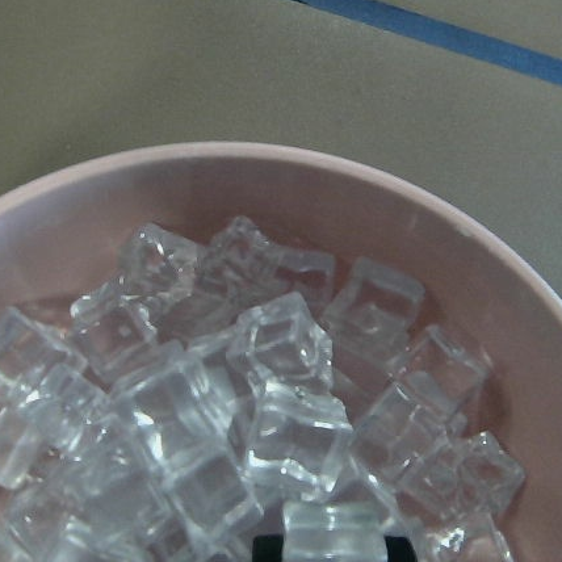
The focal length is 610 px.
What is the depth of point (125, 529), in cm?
16.5
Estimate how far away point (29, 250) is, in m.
0.15
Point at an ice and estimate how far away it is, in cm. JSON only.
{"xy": [340, 532], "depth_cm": 14.2}
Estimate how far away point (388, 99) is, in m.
0.24
